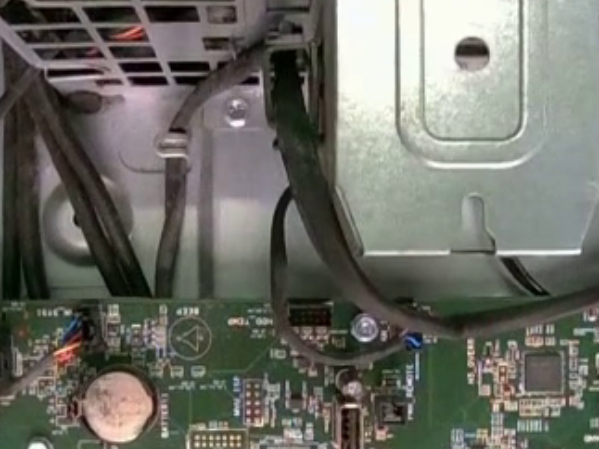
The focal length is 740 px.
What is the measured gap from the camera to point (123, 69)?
204 mm

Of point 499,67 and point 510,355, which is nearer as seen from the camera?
point 499,67

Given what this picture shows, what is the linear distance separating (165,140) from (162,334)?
5.9 cm

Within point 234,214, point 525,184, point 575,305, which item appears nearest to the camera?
point 525,184

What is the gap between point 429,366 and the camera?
212 mm

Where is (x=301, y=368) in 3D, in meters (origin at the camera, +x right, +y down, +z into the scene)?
(0.000, 0.042, 0.210)

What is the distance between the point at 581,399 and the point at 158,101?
0.509 ft

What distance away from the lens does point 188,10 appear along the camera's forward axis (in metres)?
0.16

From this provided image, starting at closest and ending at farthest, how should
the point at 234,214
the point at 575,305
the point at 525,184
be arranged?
the point at 525,184 < the point at 575,305 < the point at 234,214

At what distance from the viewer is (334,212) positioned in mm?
141

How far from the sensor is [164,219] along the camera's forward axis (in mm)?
229

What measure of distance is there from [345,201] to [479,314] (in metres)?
0.09

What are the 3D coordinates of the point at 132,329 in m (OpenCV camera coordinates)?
(-0.048, 0.030, 0.209)

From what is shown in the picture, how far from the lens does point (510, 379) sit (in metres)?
0.21

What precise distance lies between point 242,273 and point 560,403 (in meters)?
0.10

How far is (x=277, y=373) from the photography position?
8.26 inches

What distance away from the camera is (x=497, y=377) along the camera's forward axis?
8.39 inches

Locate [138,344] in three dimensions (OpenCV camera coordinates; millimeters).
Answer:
(-47, 35, 208)

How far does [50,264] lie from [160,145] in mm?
50

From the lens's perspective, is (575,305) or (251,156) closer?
(575,305)

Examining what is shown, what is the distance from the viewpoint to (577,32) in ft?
0.45

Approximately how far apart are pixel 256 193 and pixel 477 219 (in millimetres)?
105
